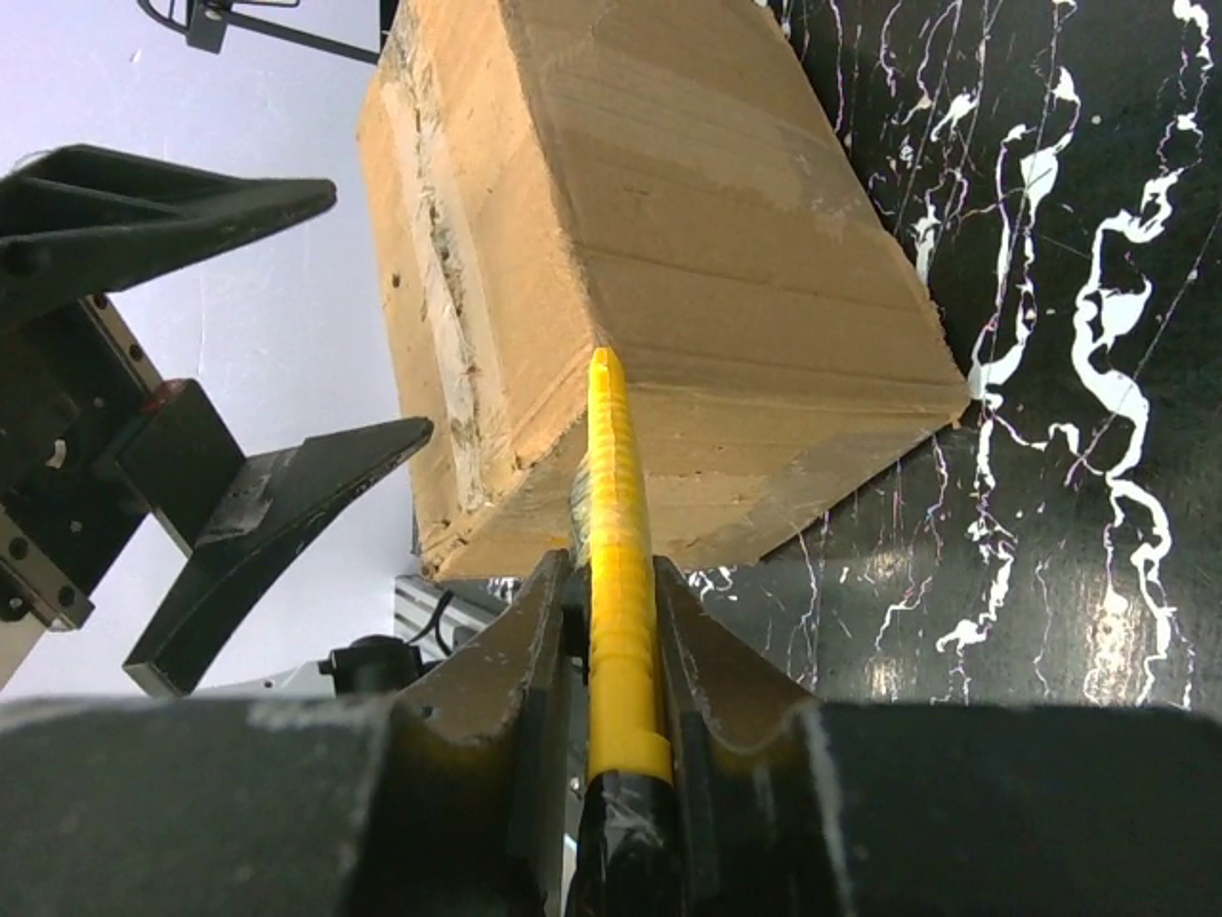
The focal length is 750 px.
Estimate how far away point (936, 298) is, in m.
0.31
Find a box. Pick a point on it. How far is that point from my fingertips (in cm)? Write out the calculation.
Where the fingertips would meet: pixel (609, 564), depth ≈ 14.9 cm
Box: pixel (621, 172), depth ≈ 23.6 cm
Ahead = object depth - fingertip depth = 23.6 - 14.9 = 8.7 cm
Right of the fingertips ≈ 0.3 cm
Down from the fingertips ≈ -11.2 cm
Total distance = √(ahead² + right² + down²) = √(8.7² + 0.3² + (-11.2)²) = 14.2 cm
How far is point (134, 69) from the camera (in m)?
0.72
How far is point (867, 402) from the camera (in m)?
0.26
